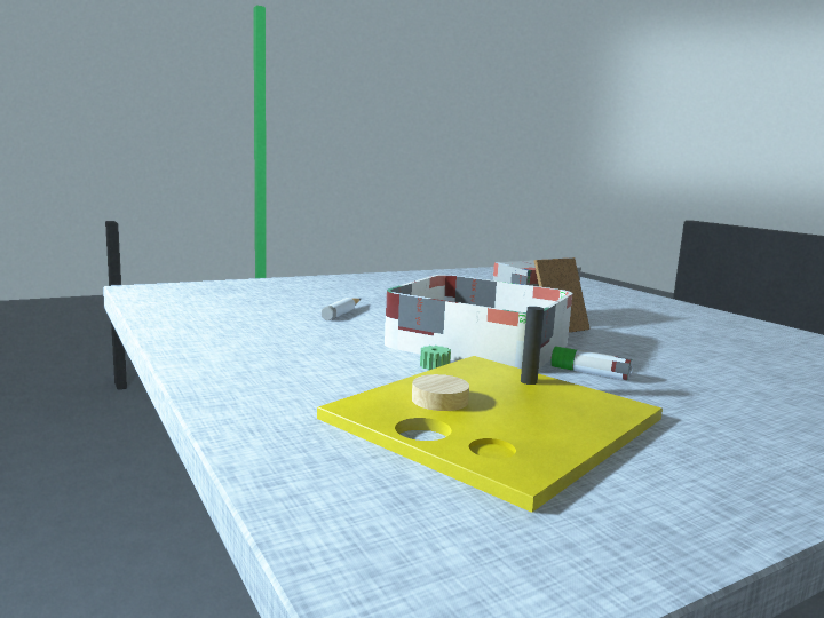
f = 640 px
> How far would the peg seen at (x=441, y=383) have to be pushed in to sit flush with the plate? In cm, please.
~1.2 centimeters
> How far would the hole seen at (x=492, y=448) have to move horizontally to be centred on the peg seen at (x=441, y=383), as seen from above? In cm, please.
~7.9 centimeters
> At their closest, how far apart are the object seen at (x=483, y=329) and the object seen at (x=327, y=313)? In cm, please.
~8.4 centimeters
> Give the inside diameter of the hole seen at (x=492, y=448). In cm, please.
~2.8 centimeters
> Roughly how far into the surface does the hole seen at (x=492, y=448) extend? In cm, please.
~0.4 centimeters
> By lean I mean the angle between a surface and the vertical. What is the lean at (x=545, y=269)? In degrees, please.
~24 deg
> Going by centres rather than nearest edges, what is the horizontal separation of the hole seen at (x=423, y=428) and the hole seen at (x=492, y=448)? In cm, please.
~4.7 centimeters
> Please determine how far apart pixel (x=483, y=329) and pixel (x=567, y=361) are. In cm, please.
~7.7 centimeters
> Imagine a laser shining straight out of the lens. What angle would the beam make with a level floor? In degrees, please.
~13 deg
